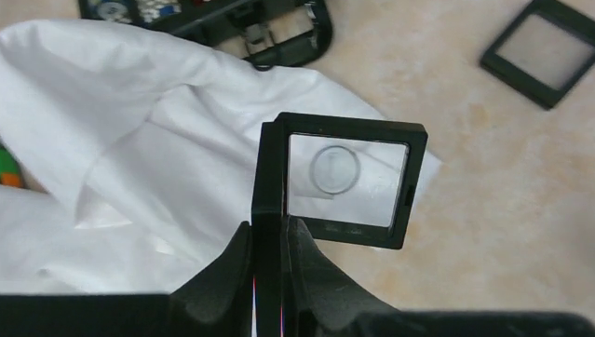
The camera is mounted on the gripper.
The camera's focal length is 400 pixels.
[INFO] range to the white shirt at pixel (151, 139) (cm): 35.0
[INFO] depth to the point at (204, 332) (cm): 4.4
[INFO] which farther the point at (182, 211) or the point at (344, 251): point at (344, 251)
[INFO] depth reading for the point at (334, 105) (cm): 36.4
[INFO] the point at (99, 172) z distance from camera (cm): 30.0
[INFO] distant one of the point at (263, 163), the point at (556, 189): point at (556, 189)
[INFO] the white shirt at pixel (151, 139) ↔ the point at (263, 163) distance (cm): 22.7
